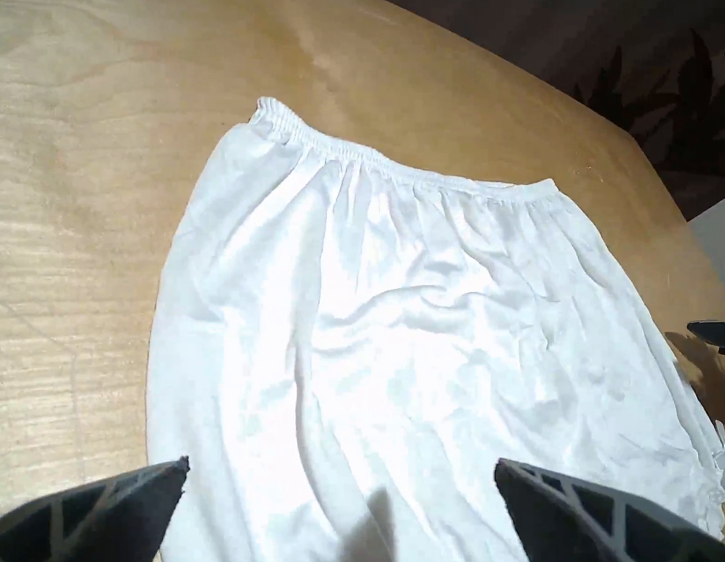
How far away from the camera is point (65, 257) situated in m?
0.149

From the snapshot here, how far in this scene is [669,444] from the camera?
0.303 meters

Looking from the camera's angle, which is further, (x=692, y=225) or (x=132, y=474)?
(x=692, y=225)

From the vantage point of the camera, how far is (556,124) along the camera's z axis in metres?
0.544

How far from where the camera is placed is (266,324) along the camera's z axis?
0.172 m

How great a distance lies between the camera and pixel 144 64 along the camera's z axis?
22.0 centimetres

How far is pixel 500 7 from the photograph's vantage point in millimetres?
1094

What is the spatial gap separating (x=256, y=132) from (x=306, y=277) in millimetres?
82

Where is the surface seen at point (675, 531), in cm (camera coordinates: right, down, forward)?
(5.0, 3.8, 6.0)

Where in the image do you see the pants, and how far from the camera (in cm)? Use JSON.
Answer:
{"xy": [406, 401], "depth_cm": 19.3}

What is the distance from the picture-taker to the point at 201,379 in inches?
5.87

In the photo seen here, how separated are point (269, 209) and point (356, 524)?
137 millimetres

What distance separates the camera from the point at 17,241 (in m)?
0.142

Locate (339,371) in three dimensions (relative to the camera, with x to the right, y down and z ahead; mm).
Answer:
(-9, 36, 179)

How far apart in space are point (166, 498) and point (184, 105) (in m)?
0.191

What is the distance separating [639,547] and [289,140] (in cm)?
22.2

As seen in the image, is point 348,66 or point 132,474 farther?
point 348,66

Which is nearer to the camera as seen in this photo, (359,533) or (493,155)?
(359,533)
